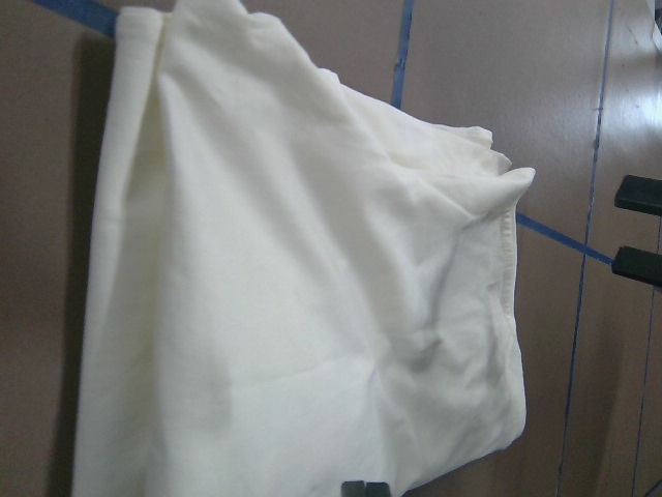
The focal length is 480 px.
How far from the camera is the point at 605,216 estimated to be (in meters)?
0.630

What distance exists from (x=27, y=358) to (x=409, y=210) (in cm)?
19.2

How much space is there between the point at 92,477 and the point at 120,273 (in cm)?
7.7

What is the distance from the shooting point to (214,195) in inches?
7.61

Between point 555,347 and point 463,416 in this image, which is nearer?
point 463,416

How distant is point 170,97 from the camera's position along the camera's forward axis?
0.600ft

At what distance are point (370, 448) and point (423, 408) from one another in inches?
2.31

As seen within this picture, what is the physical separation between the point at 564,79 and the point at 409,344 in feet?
1.218

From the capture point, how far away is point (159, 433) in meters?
0.177

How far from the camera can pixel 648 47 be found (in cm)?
74.5

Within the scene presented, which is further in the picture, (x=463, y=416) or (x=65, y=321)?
(x=463, y=416)

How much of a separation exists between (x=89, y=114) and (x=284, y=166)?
8.1cm

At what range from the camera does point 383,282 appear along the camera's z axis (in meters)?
0.269

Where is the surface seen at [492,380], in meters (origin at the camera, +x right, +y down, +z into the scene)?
(0.128, 0.103, 0.383)

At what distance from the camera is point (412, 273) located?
28.3 cm

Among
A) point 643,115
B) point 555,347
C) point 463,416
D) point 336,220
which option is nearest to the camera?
point 336,220

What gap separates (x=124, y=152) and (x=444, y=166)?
0.212m

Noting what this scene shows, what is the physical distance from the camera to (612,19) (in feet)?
2.008

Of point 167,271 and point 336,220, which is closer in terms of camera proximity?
point 167,271

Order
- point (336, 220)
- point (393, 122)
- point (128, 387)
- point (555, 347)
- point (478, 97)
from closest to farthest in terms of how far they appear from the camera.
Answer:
point (128, 387), point (336, 220), point (393, 122), point (478, 97), point (555, 347)

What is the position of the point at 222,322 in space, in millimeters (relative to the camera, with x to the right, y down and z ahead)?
(-43, 28, 192)

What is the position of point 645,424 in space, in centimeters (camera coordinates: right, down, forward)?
(57.4, 31.5, 87.3)

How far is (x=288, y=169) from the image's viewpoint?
0.221 m
